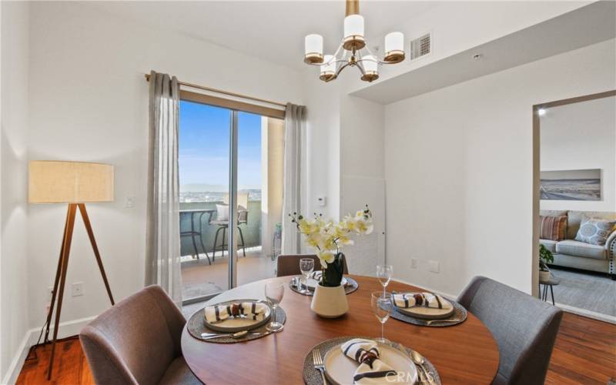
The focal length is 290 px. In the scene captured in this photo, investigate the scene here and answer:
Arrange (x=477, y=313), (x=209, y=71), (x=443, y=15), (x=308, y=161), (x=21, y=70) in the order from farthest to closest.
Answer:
1. (x=308, y=161)
2. (x=209, y=71)
3. (x=443, y=15)
4. (x=21, y=70)
5. (x=477, y=313)

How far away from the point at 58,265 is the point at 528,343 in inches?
115

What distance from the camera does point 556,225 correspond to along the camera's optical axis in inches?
181

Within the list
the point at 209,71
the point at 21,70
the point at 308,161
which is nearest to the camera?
the point at 21,70

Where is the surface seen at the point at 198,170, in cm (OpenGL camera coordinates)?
(-119, 24, -309)

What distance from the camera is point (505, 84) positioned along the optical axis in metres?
2.66

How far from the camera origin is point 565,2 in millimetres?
1778

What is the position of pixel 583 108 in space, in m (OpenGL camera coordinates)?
(4.26, 1.30, -4.41)

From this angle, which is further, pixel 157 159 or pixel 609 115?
pixel 609 115

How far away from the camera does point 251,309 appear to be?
1.18 metres

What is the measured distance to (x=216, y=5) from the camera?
243cm

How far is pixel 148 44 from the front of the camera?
106 inches

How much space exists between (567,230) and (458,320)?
491 cm

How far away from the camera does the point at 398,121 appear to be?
3.56 meters

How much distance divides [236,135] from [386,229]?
2176 millimetres

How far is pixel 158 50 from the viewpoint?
2.74 metres

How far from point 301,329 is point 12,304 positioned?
200 centimetres

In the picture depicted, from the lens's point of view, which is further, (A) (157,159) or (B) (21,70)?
(A) (157,159)

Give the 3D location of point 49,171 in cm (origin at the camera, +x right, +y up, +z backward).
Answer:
(-167, 14, -184)

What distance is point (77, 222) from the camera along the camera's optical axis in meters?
2.37

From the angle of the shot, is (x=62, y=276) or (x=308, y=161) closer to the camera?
(x=62, y=276)

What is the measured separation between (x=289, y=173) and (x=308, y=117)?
0.79m

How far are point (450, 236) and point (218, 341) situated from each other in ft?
9.08
